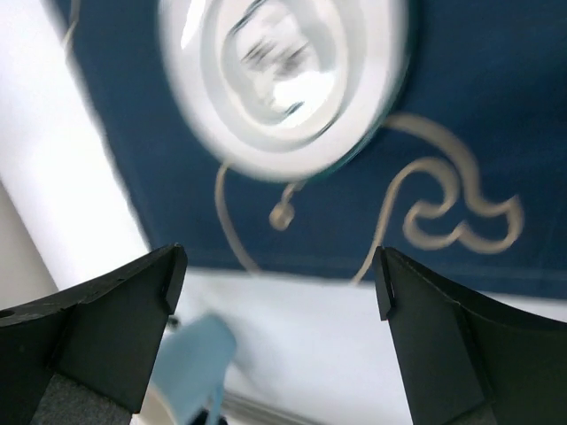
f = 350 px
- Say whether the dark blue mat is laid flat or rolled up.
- laid flat
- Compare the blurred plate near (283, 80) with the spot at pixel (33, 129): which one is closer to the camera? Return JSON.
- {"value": "blurred plate near (283, 80)"}
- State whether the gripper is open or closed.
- The gripper is open.
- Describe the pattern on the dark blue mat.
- beige curling lines
